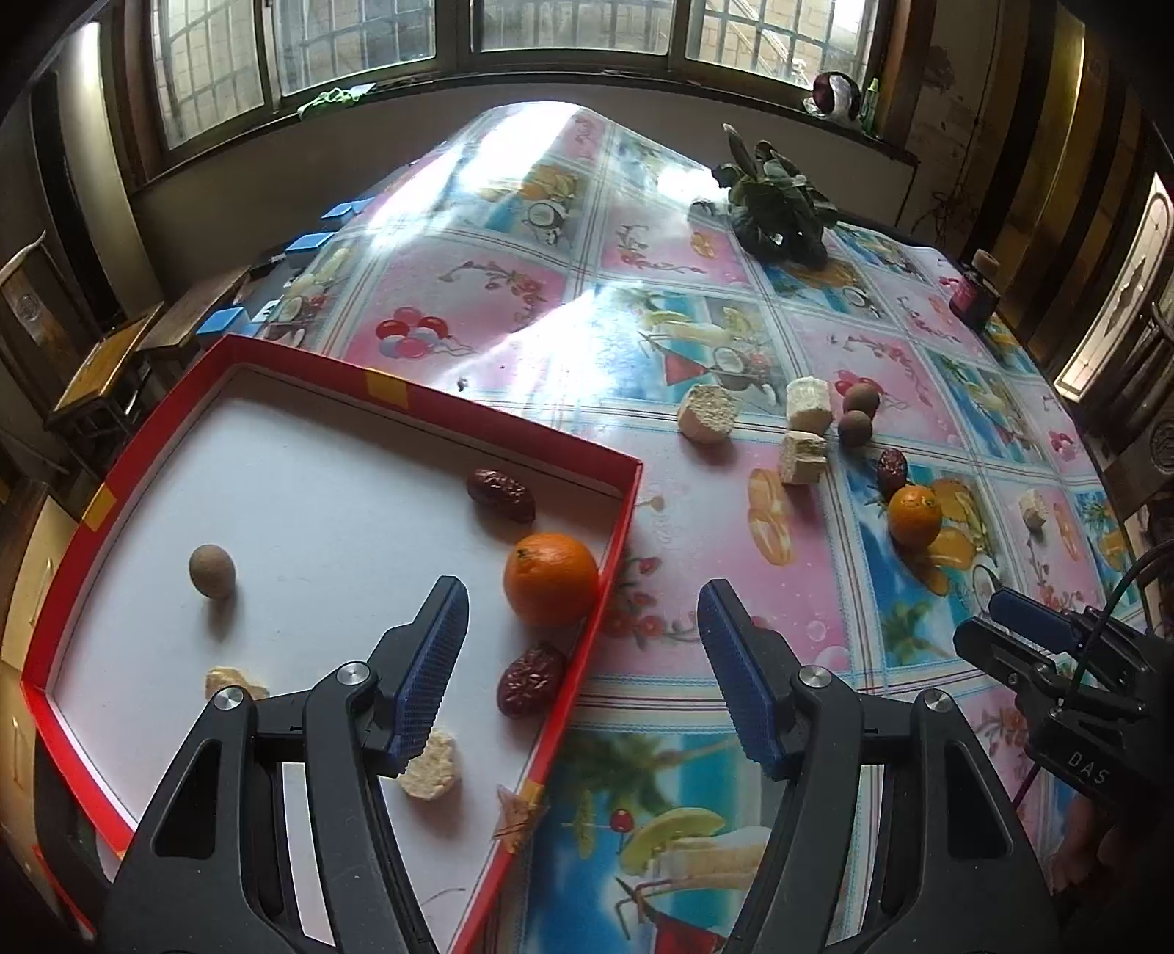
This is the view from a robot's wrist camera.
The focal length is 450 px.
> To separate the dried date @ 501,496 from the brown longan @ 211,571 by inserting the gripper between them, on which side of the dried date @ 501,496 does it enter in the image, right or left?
left
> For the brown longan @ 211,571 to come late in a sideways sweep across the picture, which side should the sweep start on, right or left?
right
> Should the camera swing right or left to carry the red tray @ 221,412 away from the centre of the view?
right
